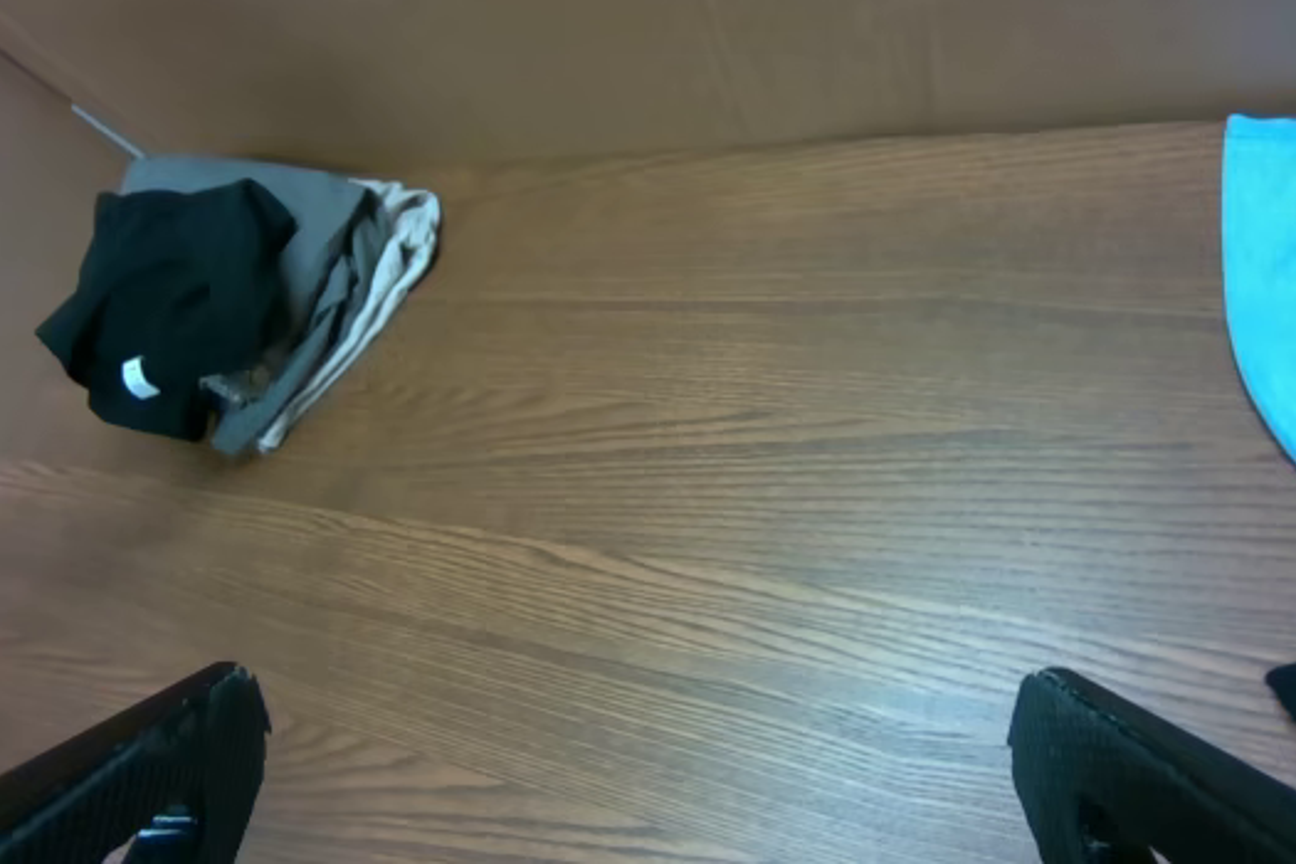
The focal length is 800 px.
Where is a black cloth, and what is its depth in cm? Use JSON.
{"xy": [176, 304], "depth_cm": 66.3}
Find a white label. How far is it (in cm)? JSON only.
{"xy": [141, 391], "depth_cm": 68.1}
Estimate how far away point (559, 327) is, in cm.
68.6
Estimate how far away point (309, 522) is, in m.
0.685
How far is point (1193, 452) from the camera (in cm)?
47.7
